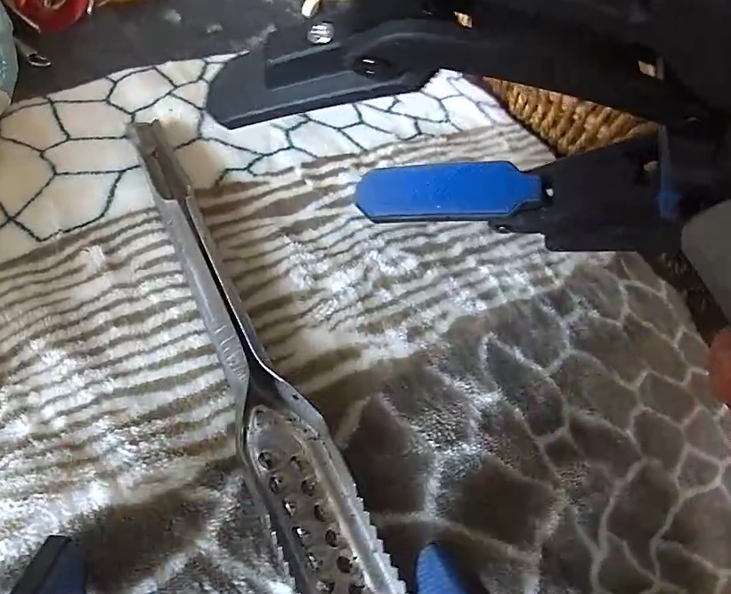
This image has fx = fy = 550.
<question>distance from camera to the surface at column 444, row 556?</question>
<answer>10.8 centimeters</answer>
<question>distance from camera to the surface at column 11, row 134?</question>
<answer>17.9 centimeters</answer>
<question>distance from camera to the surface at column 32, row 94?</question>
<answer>19.9 centimeters</answer>
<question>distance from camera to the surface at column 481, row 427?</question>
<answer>15.5 centimeters</answer>
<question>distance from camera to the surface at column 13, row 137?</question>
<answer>17.8 centimeters</answer>
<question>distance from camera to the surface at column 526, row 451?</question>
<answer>15.5 centimeters</answer>
